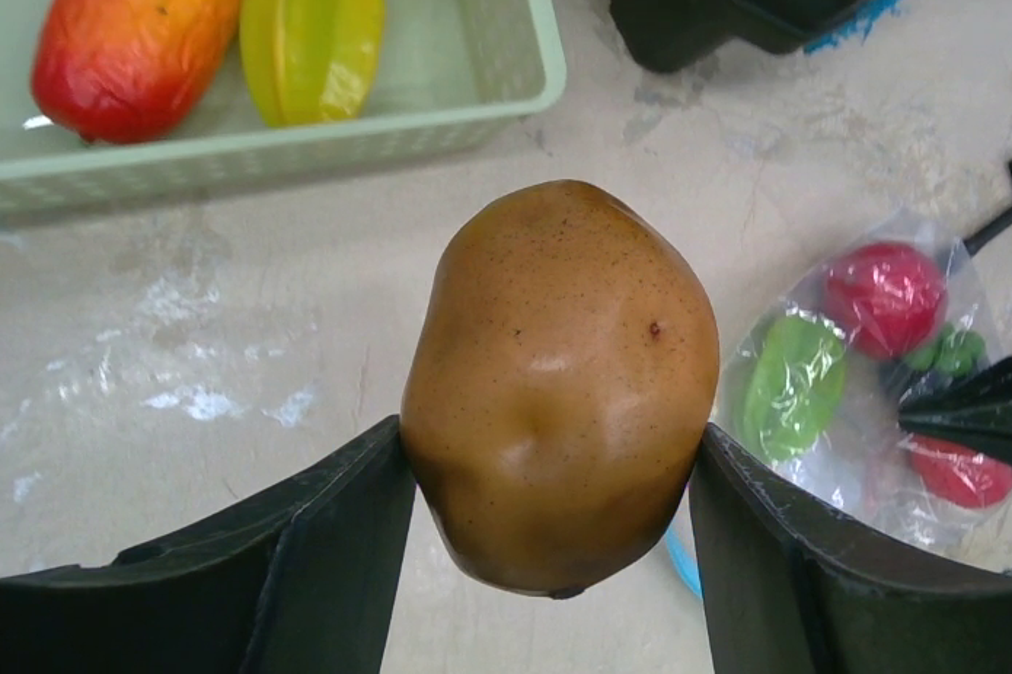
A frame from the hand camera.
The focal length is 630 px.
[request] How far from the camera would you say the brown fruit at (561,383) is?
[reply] 11.5 cm
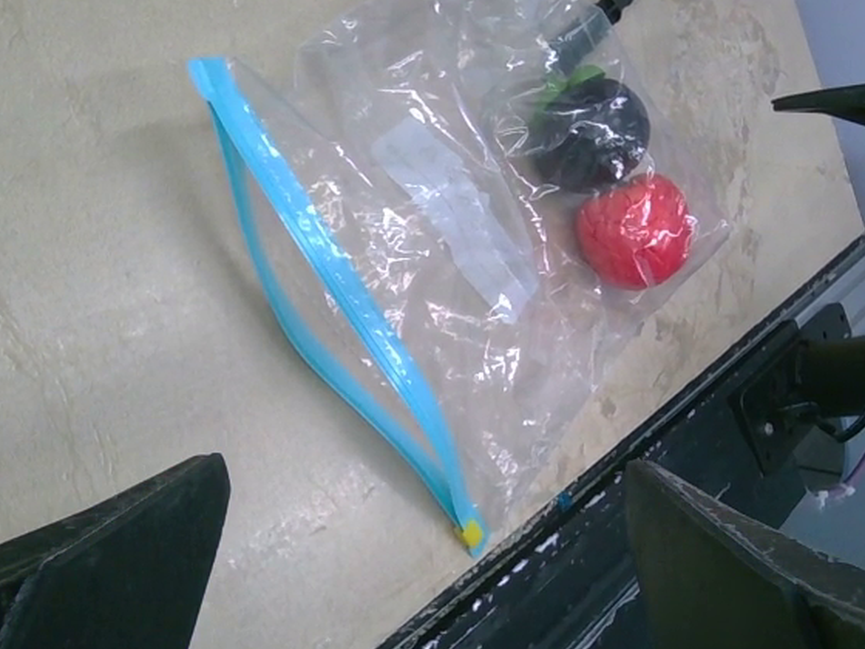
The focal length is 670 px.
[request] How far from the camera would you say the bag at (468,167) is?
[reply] 37.1 cm
